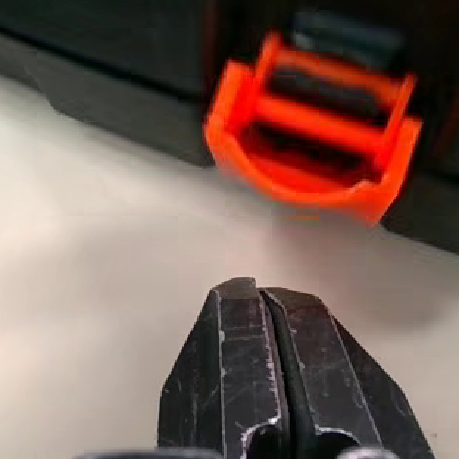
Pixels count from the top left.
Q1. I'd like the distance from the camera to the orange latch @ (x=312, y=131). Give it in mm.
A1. About 88 mm.

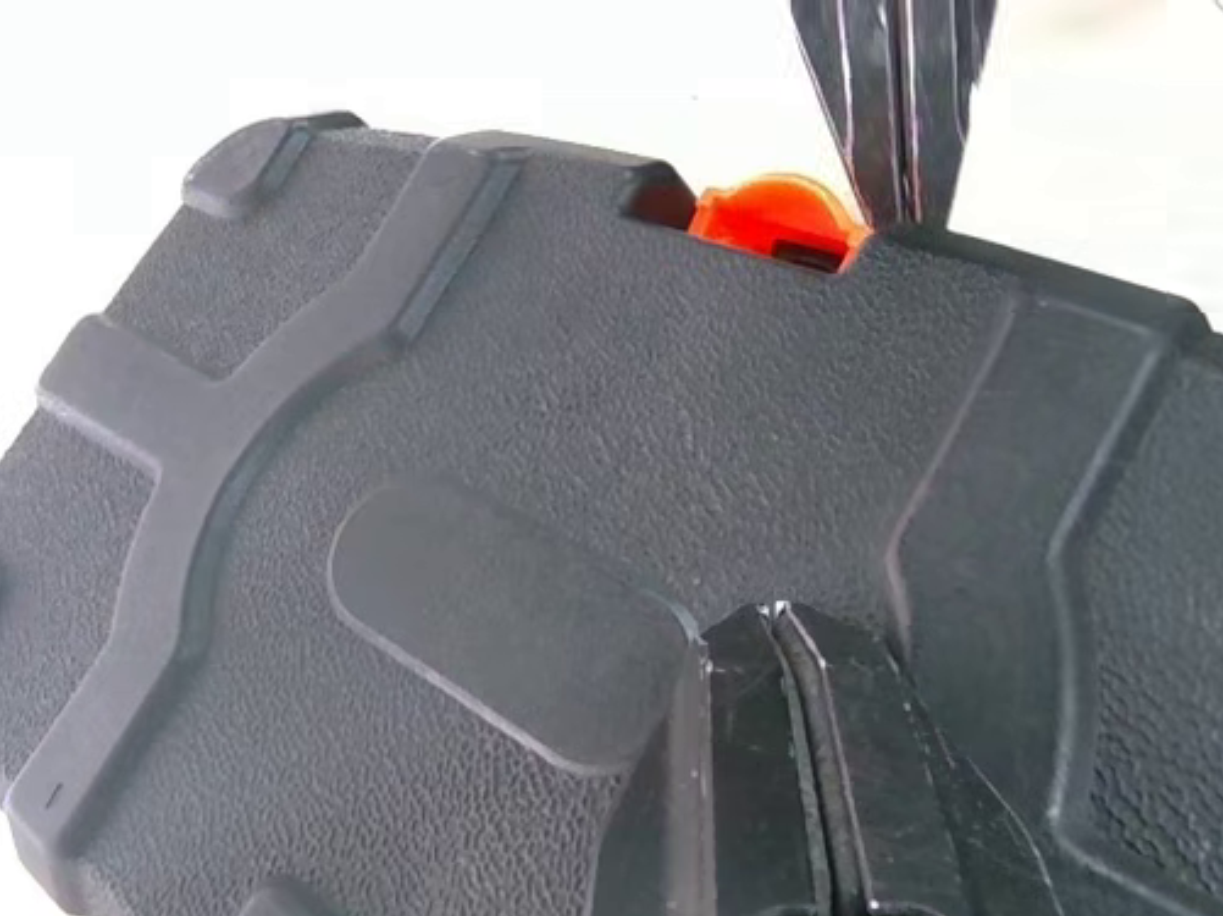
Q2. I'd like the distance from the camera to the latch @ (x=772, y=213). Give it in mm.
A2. About 130 mm.

